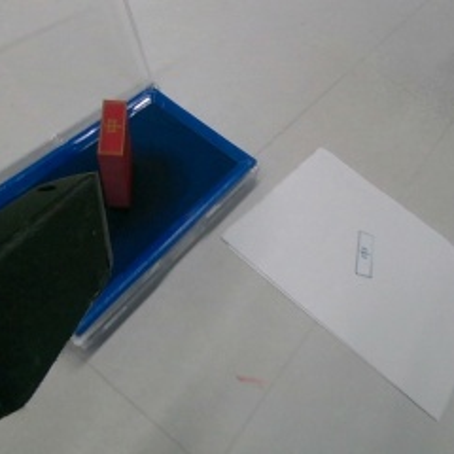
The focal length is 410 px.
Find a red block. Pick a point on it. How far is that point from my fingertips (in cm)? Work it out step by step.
Where the fingertips would meet: pixel (296, 209), depth: about 10.8 cm
Red block: pixel (114, 150), depth: about 17.3 cm
Forward = object depth - fingertip depth = 17.3 - 10.8 = 6.5 cm
Right of the fingertips: about -7.4 cm
Down from the fingertips: about -2.8 cm
Straight-line distance = sqrt(forward^2 + right^2 + down^2) = sqrt(6.5^2 + (-7.4)^2 + (-2.8)^2) = 10.2 cm
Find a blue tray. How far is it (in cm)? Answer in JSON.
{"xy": [190, 178], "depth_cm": 22.8}
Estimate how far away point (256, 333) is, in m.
0.207
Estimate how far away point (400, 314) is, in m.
0.233
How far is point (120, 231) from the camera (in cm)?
20.2
